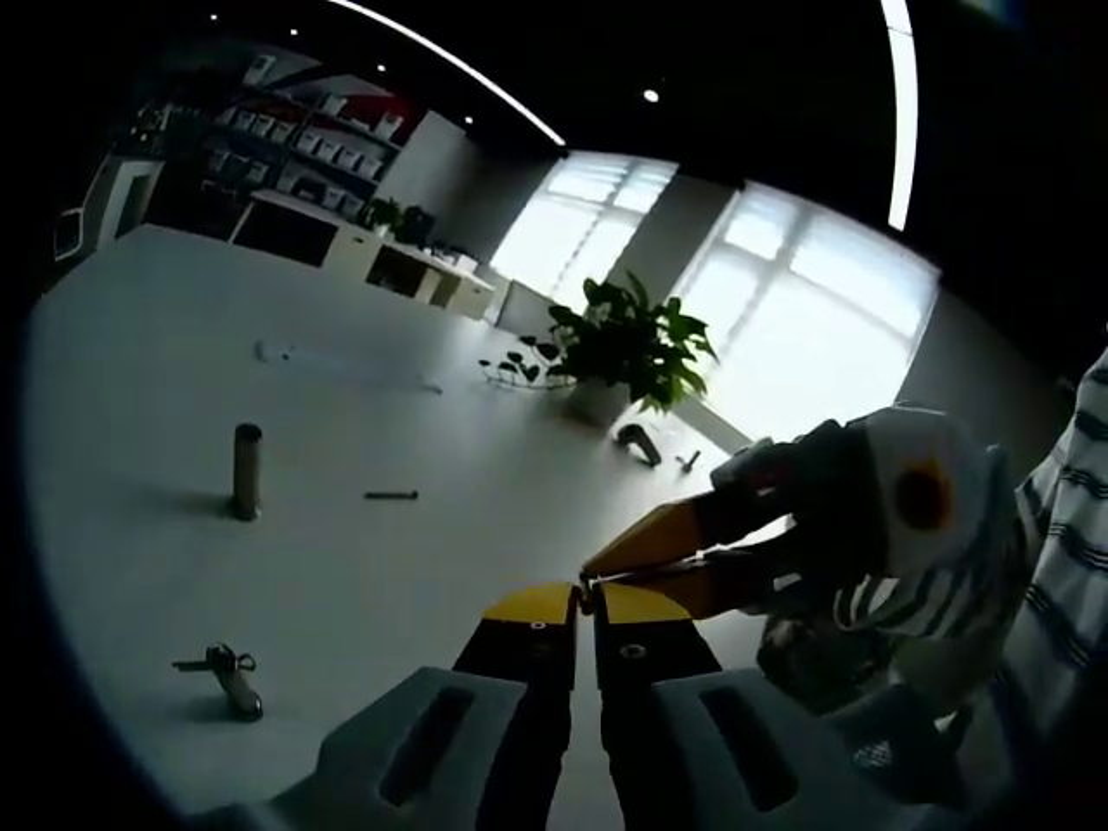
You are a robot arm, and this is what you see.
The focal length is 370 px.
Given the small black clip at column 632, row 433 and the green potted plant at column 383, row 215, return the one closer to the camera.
small black clip
